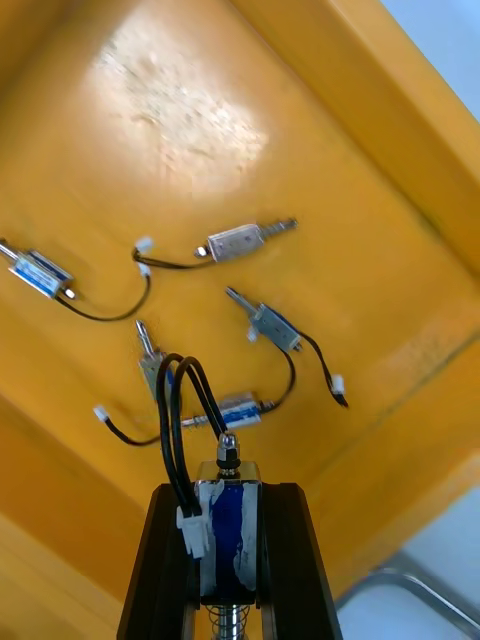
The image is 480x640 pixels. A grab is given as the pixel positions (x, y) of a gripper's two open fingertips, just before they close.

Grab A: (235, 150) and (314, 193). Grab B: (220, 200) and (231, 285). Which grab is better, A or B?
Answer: B

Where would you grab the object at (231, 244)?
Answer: [[243, 205], [262, 266]]

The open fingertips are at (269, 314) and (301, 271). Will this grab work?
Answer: No

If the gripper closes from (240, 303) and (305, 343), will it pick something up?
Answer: Yes

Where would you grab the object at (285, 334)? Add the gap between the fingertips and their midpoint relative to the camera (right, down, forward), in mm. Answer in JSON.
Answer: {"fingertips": [[252, 345], [293, 301]], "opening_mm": 37, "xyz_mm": [26, 8, 243]}

